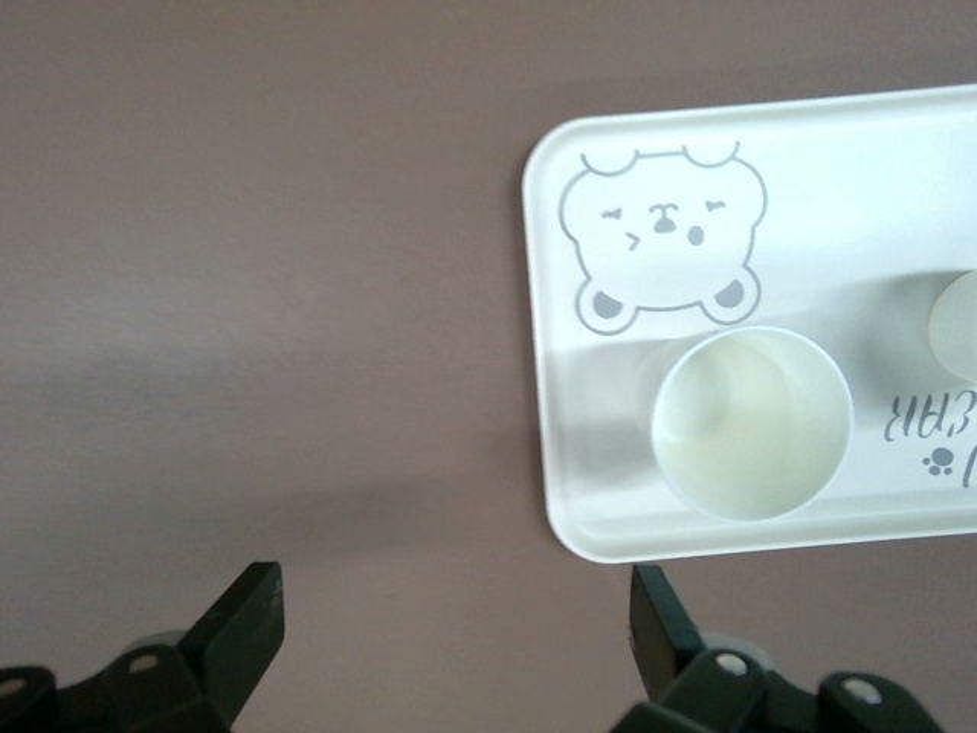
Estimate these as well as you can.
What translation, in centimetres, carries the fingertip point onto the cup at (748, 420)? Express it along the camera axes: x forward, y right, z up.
(13.8, 14.1, 3.8)
